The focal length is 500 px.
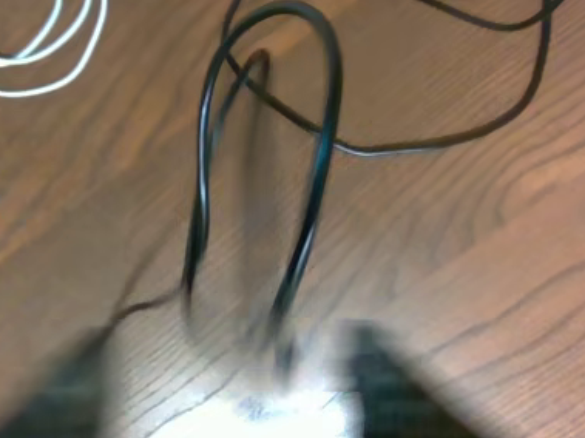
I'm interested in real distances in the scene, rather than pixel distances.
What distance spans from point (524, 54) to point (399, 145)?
10.1cm

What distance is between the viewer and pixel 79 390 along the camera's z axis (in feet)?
0.233

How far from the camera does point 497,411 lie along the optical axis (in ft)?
1.218

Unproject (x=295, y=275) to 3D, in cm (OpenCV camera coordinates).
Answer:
(0.1, 3.9, 35.2)

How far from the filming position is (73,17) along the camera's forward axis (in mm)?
324

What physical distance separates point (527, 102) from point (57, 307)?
1.153 feet

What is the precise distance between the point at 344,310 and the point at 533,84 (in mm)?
196

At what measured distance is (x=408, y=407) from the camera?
0.069m

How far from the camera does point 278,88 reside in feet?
1.115

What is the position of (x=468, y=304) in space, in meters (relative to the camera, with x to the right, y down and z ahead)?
(0.117, 0.058, 0.363)

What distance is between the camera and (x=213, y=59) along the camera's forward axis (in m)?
0.335

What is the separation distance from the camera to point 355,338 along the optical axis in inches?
14.13

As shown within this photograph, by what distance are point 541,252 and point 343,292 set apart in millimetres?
134

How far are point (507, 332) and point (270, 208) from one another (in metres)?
0.181

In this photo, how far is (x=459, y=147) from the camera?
353 mm

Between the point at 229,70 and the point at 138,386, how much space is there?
9.14 inches

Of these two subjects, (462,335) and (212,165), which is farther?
(462,335)

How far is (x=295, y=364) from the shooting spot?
358 millimetres

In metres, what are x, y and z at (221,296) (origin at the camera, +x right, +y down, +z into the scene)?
(-0.050, 0.054, 0.350)

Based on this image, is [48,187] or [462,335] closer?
[48,187]
